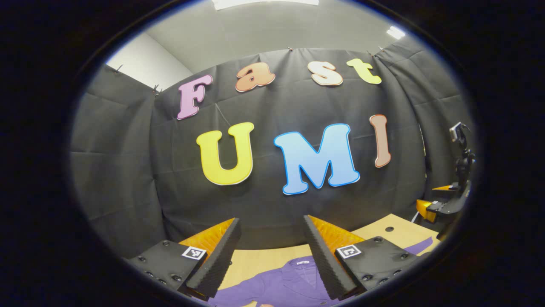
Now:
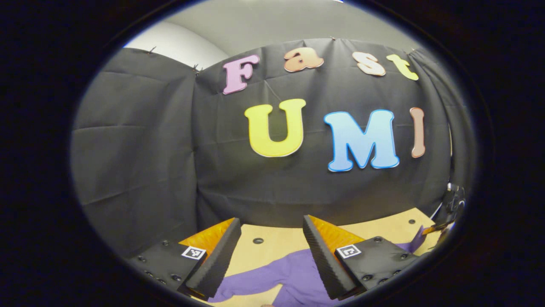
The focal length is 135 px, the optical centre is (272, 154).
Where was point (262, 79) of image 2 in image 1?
[213, 102]
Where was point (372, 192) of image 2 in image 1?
[335, 209]
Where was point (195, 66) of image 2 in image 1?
[155, 87]
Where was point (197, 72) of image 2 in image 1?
[156, 93]
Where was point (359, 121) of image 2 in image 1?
[312, 139]
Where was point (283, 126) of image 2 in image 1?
[233, 153]
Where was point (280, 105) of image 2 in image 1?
[229, 131]
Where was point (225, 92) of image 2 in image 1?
[178, 117]
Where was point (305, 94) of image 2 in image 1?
[254, 116]
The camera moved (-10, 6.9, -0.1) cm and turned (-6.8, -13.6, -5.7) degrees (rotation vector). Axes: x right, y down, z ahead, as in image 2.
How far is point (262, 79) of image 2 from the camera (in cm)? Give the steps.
Same point in image 1: (213, 102)
Lens distortion: too large to triangulate
Depth ≈ 87.2 cm
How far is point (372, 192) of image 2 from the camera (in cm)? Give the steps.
Same point in image 1: (335, 209)
Lens distortion: too large to triangulate
Depth ≈ 56.4 cm
